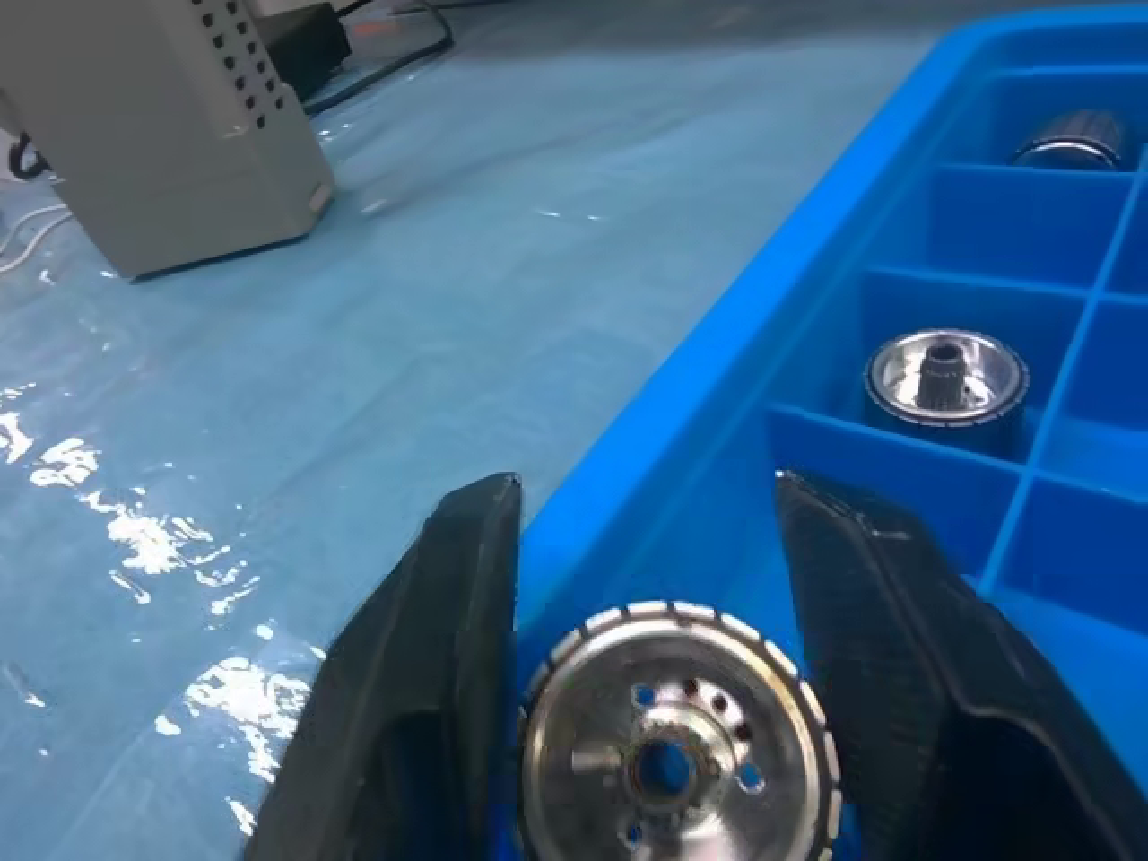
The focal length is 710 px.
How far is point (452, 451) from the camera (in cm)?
22.0
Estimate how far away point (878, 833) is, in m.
0.069
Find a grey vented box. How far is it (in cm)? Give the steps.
Position in the image: (160, 126)
Edges: (31, 139), (316, 139)
Apparent size = 316 − 31 = 285 px
True size ≈ 14.2 cm
Depth = focal length × true size / apparent size = 710 × 14.2 / 285 = 35.4 cm
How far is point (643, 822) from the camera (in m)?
0.081
